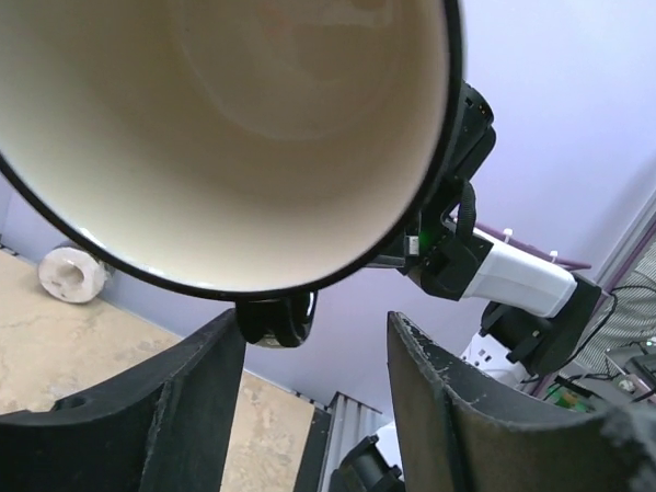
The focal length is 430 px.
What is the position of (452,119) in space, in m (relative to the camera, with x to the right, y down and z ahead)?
(0.020, -0.020, 0.067)

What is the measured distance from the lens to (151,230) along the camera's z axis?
0.337 ft

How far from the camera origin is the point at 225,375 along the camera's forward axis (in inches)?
4.51

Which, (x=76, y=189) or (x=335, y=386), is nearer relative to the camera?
(x=76, y=189)

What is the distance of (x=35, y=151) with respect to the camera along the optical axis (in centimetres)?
8.8

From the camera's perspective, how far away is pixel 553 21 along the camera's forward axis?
608 millimetres

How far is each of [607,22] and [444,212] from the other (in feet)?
1.734

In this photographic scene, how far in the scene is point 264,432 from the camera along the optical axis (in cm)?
67.6

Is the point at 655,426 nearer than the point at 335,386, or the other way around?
the point at 655,426

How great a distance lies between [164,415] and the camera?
0.074m

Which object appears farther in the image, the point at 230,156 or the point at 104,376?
the point at 104,376

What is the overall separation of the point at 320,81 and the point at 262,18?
0.025m

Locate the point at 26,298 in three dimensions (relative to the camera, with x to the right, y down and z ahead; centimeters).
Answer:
(-49.9, 8.7, 71.2)

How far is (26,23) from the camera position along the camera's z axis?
8.7cm

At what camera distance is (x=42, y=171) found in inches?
3.47

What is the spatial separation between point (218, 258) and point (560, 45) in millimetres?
699

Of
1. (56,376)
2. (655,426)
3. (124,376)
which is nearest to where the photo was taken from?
(655,426)

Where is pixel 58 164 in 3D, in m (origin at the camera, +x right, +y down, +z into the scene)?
(-0.058, -0.017, 0.092)

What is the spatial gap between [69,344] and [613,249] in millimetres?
883

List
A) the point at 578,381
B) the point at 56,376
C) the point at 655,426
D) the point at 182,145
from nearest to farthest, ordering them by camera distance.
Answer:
1. the point at 655,426
2. the point at 182,145
3. the point at 56,376
4. the point at 578,381

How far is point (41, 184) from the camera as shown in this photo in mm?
87

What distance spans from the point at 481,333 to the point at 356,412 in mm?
390

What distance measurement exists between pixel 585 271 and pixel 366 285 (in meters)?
0.372
